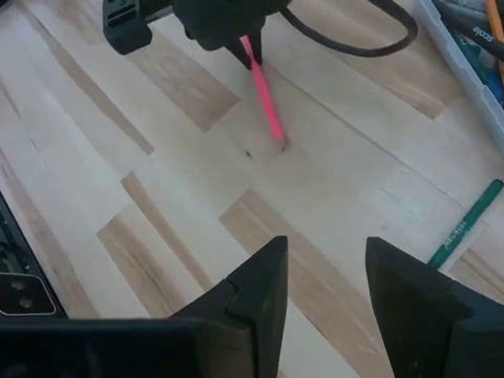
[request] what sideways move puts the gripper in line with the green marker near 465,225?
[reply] 0.108 meters to the right
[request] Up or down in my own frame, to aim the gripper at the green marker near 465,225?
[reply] down
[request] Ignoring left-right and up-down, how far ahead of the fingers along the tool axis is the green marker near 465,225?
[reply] 0.119 meters
